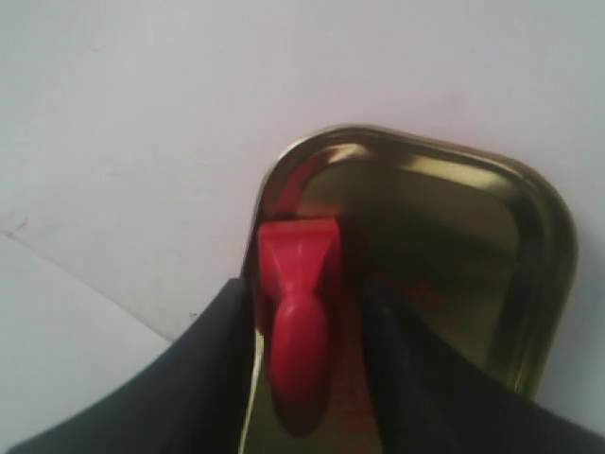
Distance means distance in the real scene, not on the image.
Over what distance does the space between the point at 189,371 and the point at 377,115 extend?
8.3cm

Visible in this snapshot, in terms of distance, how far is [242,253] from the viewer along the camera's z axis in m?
0.139

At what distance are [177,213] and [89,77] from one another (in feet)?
0.156

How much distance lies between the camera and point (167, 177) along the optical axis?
0.139m

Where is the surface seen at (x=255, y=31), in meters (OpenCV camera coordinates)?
(-0.013, -0.049, 0.132)

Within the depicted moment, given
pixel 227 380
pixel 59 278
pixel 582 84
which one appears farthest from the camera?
pixel 59 278

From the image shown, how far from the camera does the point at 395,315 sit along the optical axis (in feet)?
0.314

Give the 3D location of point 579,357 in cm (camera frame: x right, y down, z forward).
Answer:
(7.8, 4.3, 13.2)

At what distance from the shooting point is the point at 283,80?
13.2 cm

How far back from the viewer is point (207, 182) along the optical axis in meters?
0.138

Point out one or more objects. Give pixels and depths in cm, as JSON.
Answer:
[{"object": "red stamp", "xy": [298, 283], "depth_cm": 10.1}, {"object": "gold tin lid", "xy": [454, 217], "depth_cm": 12.8}, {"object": "paper", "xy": [66, 359], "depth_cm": 15.0}]

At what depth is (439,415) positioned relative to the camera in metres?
0.064

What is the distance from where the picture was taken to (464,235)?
0.423 ft

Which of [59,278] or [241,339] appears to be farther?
[59,278]

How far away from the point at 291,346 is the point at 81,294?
84mm

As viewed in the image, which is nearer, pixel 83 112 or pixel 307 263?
pixel 307 263

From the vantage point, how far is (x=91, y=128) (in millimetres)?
140

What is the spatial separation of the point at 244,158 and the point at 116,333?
0.068 metres
